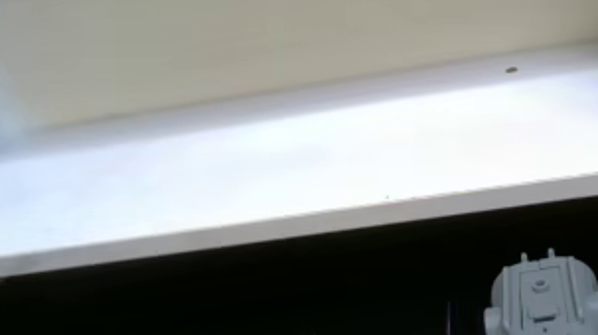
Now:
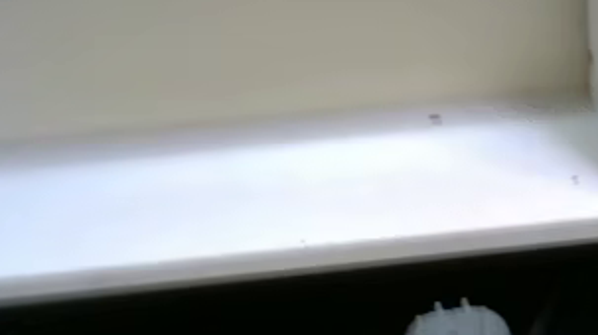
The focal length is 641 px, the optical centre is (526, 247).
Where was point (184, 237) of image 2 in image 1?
[275, 196]
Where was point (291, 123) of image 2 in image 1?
[370, 83]
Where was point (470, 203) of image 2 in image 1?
[552, 152]
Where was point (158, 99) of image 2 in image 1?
[245, 66]
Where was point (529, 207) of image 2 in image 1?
out of view
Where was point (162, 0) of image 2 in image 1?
out of view
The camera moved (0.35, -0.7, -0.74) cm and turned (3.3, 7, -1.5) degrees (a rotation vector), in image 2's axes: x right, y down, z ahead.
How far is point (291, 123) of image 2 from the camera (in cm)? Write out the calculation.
Same point in image 1: (370, 83)
Lens distortion: small
Corrected for the turn = (370, 83) rotated by (-3.3, -7, 1.5) degrees = (291, 111)
Parallax in y = 111 - 123 = -12 px
Pixels from centre = 111 - 247 = -136 px
Depth = (focal length · move down - pixels from centre · move ahead) / parallax = (641 · (-0.7) - (-136) · (-0.74)) / (-12) = (-448.7 - 100.64) / (-12) = -549.34 / (-12) = 45.8 cm
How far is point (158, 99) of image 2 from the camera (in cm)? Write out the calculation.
Same point in image 1: (245, 66)
Lens distortion: small
Corrected for the turn = (245, 66) rotated by (-3.3, -7, 1.5) degrees = (156, 87)
Parallax in y = 87 - 99 = -12 px
Pixels from centre = 87 - 247 = -160 px
Depth = (focal length · move down - pixels from centre · move ahead) / parallax = (641 · (-0.7) - (-160) · (-0.74)) / (-12) = (-448.7 - 118.4) / (-12) = -567.1 / (-12) = 47.3 cm
